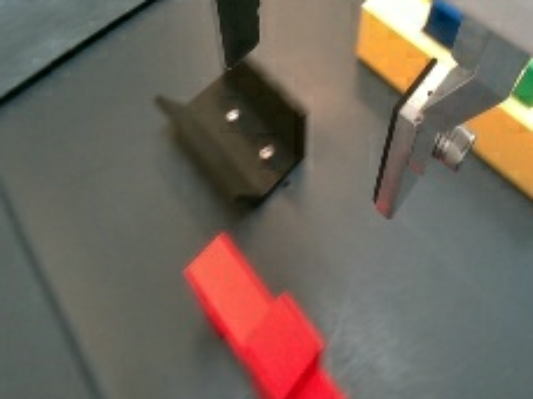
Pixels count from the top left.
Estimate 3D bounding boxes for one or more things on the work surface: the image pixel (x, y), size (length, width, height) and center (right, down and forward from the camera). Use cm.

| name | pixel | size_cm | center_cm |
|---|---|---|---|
| black metal bracket | [241, 129] | [11.9, 8.8, 4.3] | [-3.4, -5.3, 34.9] |

